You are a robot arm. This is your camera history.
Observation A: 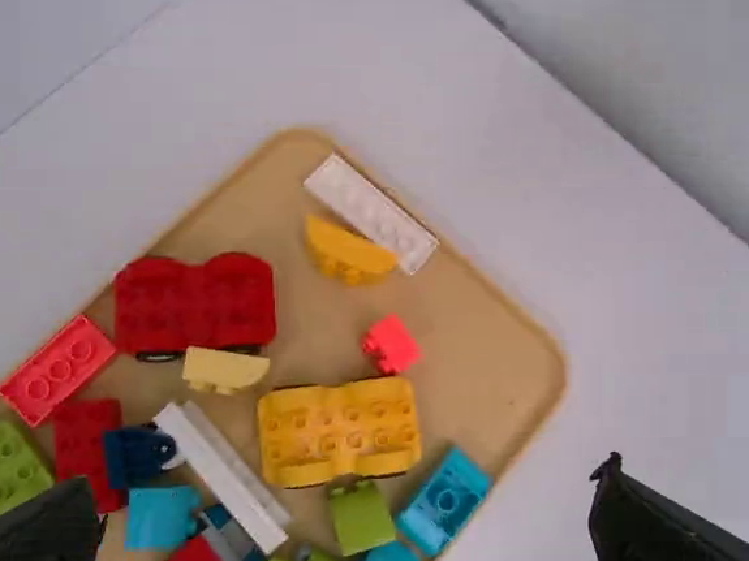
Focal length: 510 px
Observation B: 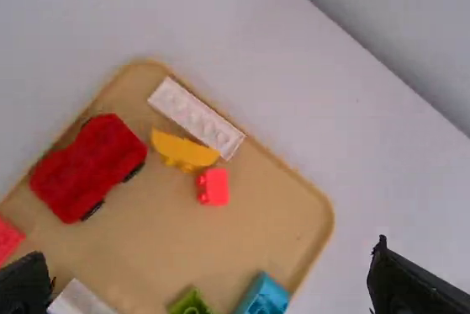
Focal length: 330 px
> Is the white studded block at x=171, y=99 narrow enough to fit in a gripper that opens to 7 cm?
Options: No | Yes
Yes
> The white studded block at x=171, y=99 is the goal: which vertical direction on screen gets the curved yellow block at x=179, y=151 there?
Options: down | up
up
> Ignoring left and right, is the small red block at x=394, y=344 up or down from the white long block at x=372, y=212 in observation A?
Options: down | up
down
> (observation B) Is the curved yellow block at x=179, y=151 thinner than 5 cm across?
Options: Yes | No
Yes
